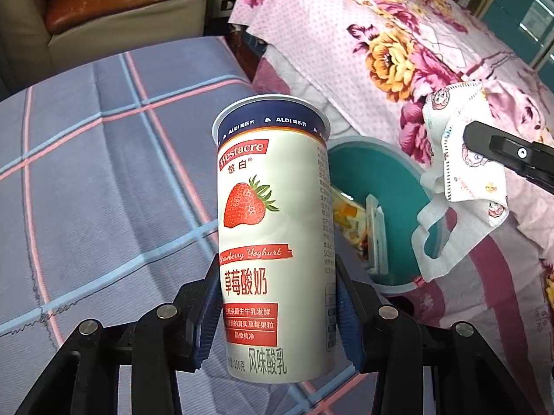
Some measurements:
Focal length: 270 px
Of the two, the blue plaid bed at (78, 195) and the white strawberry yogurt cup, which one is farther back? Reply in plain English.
Between the white strawberry yogurt cup and the blue plaid bed, the one that lies farther from the camera is the blue plaid bed.
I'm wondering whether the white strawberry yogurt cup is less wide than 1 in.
No.
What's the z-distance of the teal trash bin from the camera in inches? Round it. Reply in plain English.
The distance between the lens and the teal trash bin is 17 in.
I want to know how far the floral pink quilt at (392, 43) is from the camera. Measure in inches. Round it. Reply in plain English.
The floral pink quilt lies at roughly 15 in from the camera.
